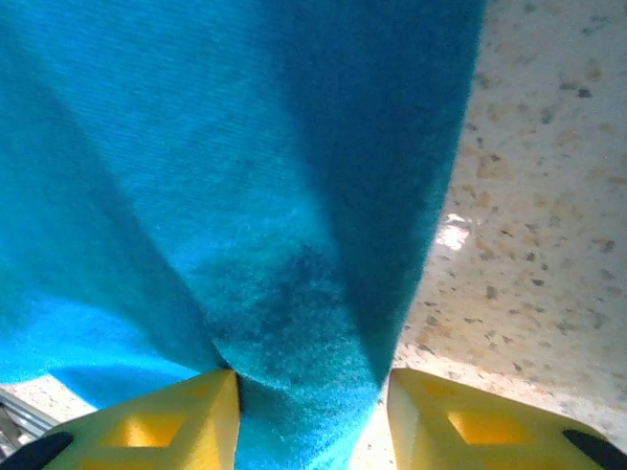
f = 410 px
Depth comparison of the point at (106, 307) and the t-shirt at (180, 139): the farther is the point at (106, 307).
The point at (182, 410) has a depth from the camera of 7.1 centimeters.
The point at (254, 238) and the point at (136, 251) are 3.3 centimeters apart.
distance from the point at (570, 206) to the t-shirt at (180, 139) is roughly 7.1 centimeters
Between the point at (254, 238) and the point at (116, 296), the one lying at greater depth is the point at (116, 296).
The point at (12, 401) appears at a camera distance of 31.4 centimeters.
